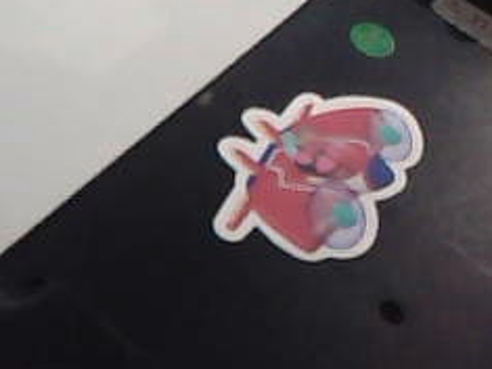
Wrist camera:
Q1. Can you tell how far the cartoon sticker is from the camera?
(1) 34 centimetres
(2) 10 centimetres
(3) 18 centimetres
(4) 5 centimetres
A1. (3) 18 centimetres

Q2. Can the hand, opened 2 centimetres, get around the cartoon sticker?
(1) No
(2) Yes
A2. (1) No

